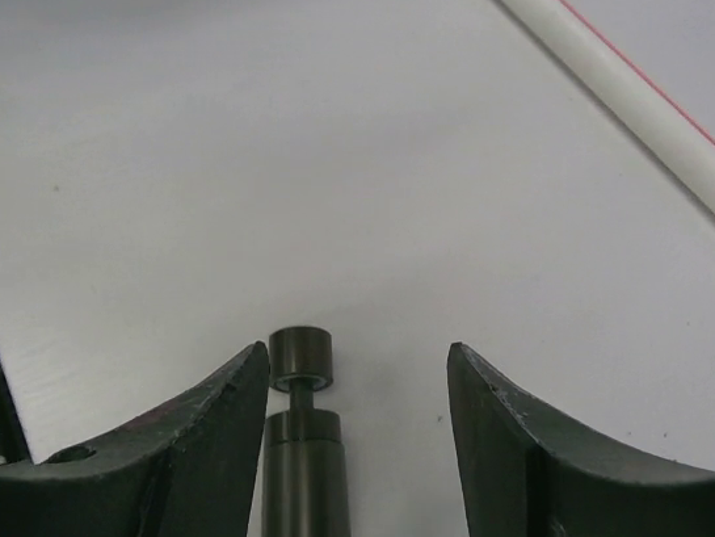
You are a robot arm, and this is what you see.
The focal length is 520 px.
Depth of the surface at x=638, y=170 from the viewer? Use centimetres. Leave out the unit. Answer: 28.2
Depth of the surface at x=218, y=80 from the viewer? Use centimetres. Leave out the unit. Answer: 27.5
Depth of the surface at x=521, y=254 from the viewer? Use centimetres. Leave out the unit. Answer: 24.1
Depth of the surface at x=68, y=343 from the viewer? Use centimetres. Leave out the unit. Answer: 19.2
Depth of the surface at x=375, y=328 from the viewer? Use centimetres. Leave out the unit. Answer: 21.1
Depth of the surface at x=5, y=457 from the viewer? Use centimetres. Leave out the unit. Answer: 16.8
